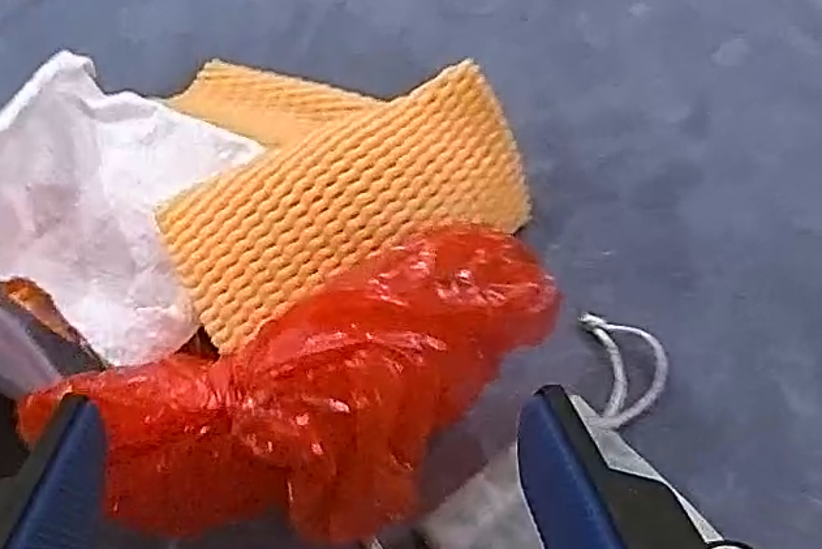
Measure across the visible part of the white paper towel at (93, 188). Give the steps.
True size ≈ 8.6 cm
Opposite edges: (43, 289), (140, 97)
Size in pixels = √((140 - 43)² + (289 - 97)²) = 215 px
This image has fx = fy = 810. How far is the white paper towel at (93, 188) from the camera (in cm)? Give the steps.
Distance from the camera = focal length × true size / size in pixels = 810 × 8.6 / 215 = 32.4 cm
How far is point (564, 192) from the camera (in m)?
0.313
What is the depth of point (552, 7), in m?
0.381
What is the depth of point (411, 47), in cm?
38.1
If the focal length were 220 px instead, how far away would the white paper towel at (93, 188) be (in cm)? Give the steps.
Distance from the camera = focal length × true size / size in pixels = 220 × 8.6 / 215 = 8.8 cm
